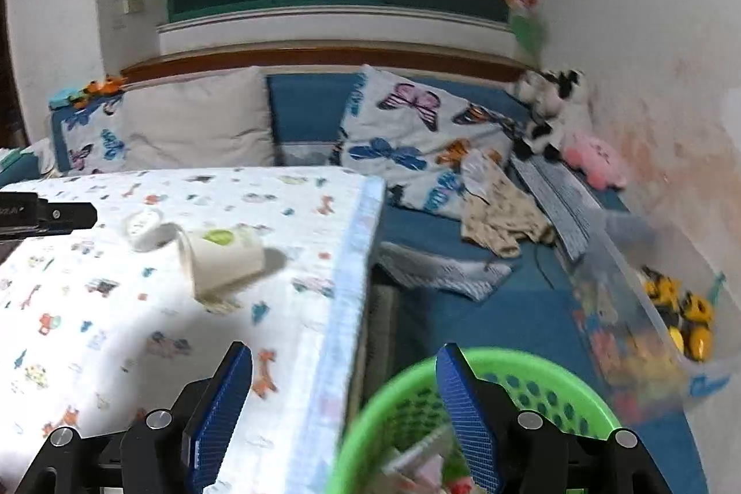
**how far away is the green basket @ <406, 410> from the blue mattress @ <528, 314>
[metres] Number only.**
0.579

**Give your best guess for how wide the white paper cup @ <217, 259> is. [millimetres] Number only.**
61

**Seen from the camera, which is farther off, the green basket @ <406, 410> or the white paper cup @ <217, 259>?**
white paper cup

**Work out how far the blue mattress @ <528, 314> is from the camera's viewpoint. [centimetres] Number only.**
73.7

